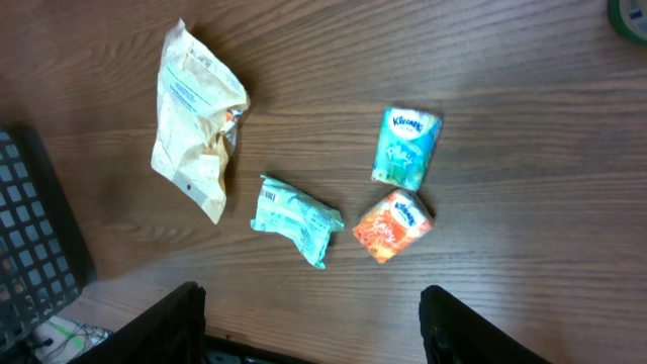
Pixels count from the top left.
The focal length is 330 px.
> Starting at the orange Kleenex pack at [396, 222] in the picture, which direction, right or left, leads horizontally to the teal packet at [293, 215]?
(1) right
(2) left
2
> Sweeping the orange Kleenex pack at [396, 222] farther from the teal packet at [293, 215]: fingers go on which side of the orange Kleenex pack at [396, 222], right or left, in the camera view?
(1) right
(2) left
2
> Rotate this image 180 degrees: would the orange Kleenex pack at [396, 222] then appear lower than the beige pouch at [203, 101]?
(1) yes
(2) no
2
